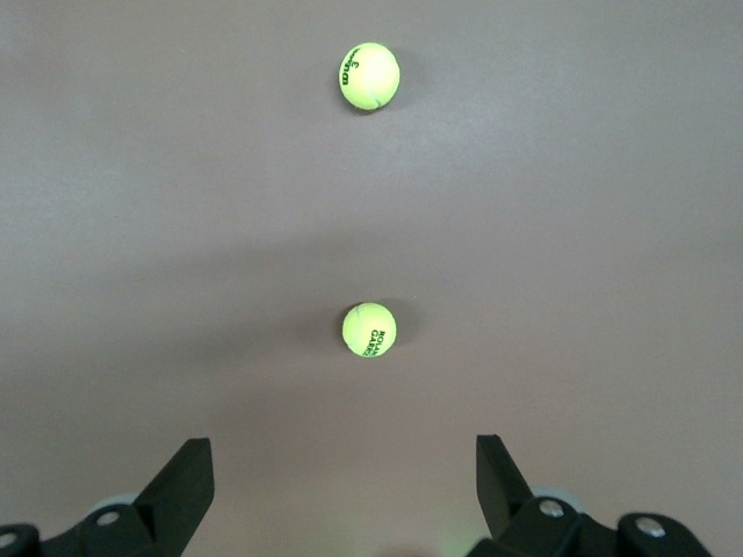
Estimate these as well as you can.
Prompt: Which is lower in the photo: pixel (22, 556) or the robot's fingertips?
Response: Pixel (22, 556)

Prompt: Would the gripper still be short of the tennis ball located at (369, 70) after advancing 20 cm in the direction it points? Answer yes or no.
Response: Yes

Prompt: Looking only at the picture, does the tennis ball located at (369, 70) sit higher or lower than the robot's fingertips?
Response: Higher

